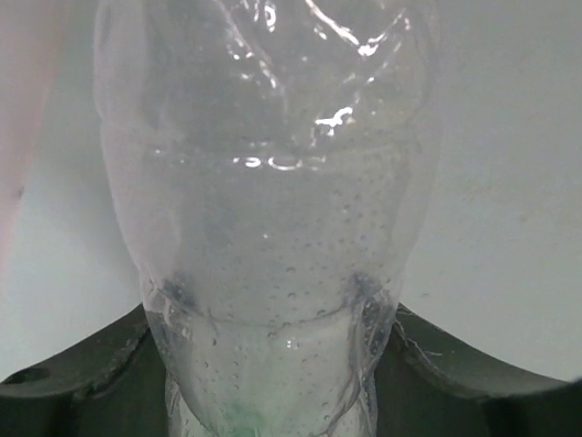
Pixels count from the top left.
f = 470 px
[request] How far back from the lens is pixel column 92, row 222, in cm?
[reply] Approximately 48.7cm
[request] 10cm — is pixel column 580, row 12 closer than that to the camera? Yes or no?
[reply] No
[request] What depth would a depth sensor at the camera report for pixel column 520, row 285, in cm?
[reply] Approximately 24.8cm
[request] Estimate the camera's range to pixel column 37, row 209. Measure in cm.
[reply] Approximately 56.2cm
[request] What's the distance to pixel column 447, row 123 from the camera position, in cm?
[reply] Approximately 27.8cm
[request] depth of pixel column 391, row 373
Measure in cm.
[reply] Approximately 9.8cm
[request] Next, the distance between pixel column 457, row 63 and pixel column 580, row 12. Measure in cm.
[reply] Approximately 6.3cm
